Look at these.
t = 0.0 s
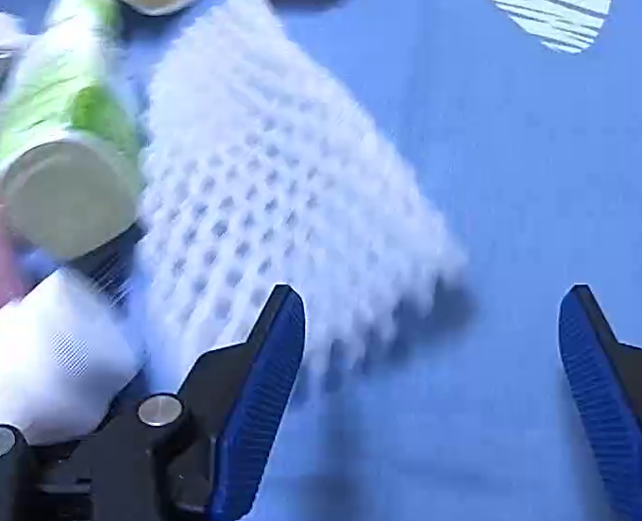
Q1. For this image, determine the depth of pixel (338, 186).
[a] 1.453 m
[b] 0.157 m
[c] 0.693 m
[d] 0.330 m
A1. [b]

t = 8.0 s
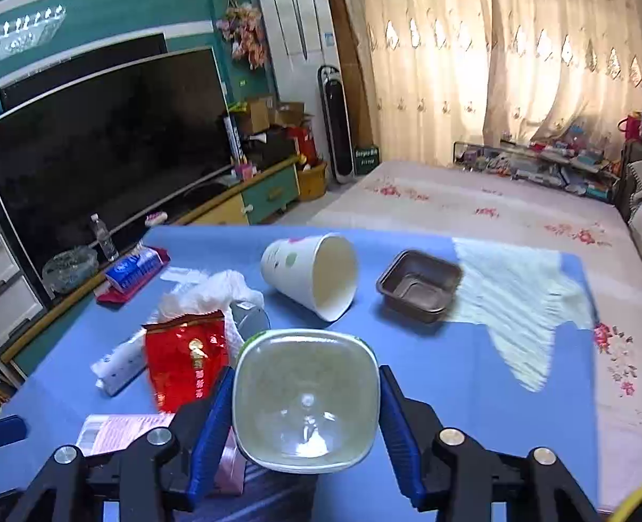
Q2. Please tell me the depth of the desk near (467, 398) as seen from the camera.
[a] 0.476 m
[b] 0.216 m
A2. [b]

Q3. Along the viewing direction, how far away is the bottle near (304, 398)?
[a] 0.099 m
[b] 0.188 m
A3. [a]

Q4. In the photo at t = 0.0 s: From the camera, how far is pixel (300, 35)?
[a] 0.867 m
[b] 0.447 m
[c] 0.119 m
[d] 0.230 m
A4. [d]

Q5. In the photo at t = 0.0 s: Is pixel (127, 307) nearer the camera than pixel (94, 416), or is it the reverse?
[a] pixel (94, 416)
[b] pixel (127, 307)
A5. [a]

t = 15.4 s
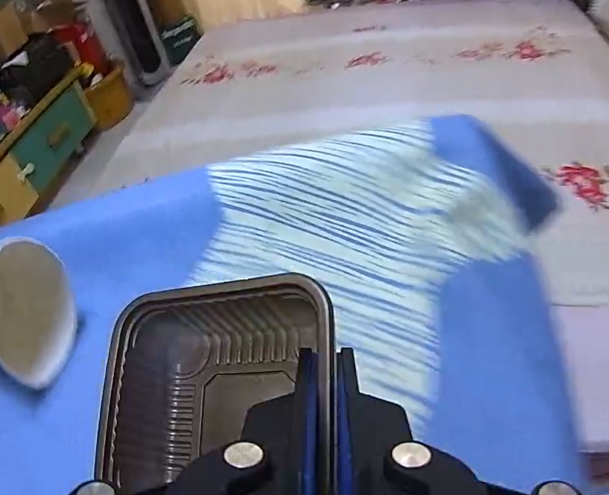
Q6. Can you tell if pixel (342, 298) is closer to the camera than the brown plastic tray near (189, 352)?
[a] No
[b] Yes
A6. [a]

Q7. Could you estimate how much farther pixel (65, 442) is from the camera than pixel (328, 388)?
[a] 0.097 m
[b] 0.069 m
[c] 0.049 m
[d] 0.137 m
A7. [a]

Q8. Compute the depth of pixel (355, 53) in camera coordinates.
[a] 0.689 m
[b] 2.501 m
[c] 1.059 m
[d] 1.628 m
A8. [d]

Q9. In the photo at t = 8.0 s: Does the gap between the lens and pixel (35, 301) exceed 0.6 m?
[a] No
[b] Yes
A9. [b]

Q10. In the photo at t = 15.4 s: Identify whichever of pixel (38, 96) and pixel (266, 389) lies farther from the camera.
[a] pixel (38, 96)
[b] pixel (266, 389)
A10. [a]

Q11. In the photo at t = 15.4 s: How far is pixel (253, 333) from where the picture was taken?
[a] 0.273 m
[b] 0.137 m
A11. [b]

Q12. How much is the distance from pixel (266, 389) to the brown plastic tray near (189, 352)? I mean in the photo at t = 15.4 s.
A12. 0.029 m

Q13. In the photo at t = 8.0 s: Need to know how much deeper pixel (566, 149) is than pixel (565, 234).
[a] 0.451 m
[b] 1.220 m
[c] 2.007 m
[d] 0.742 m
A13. [a]

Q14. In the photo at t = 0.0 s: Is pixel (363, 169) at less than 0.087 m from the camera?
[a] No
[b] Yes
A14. [a]

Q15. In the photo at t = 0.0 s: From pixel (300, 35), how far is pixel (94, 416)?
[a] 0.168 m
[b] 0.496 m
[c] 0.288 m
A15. [a]

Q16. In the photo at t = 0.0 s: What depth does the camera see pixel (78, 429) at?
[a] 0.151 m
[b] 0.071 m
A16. [a]

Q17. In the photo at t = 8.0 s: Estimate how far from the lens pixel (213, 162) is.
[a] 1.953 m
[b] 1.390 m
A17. [a]

